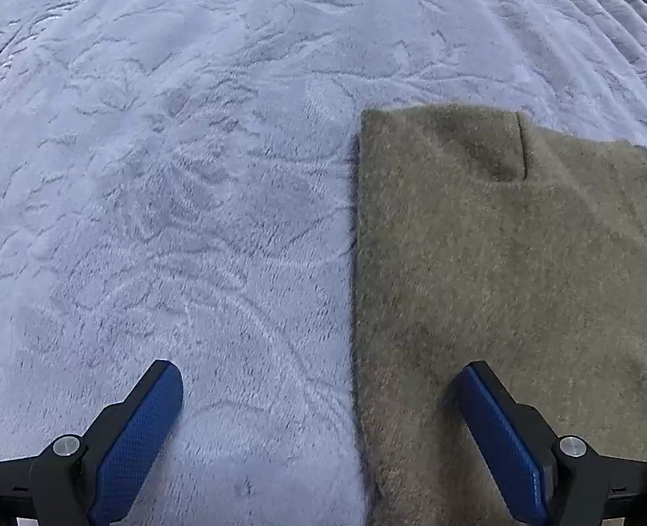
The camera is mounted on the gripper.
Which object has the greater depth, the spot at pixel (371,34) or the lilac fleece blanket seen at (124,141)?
The spot at pixel (371,34)

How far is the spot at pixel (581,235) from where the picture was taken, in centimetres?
15.0 centimetres

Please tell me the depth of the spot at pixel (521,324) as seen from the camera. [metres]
0.130 metres

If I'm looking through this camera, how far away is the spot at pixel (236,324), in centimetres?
12.6 centimetres

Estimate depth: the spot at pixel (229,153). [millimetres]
148 millimetres

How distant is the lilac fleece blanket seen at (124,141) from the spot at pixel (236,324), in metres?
0.092 metres

